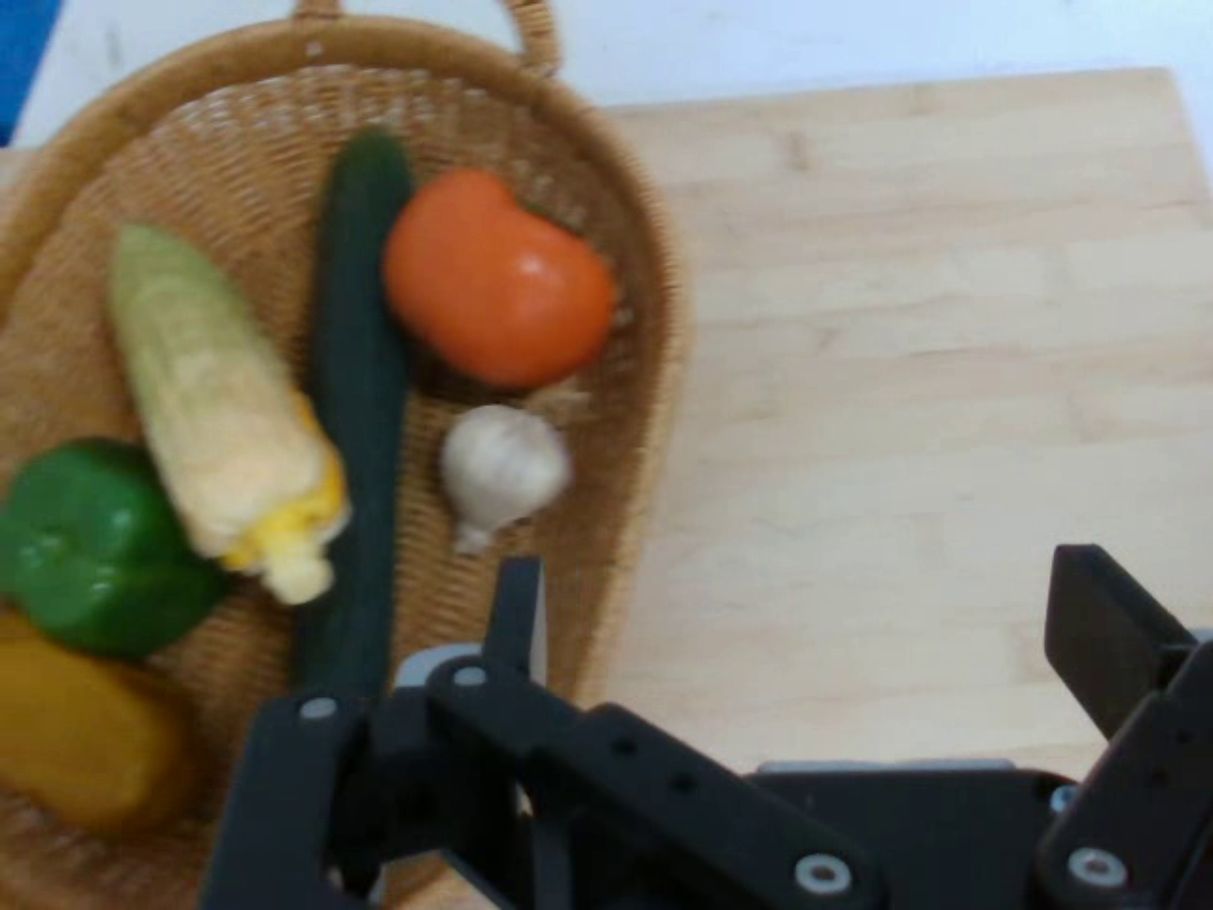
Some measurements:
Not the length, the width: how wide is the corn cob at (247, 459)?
5.2 cm.
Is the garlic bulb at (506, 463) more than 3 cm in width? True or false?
True.
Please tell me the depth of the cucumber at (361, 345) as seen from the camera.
44.4 cm.
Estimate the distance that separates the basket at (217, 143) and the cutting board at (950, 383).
33.3 cm.
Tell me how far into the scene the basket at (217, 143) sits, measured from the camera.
49.8 cm.
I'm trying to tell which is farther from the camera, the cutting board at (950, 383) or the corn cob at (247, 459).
The cutting board.
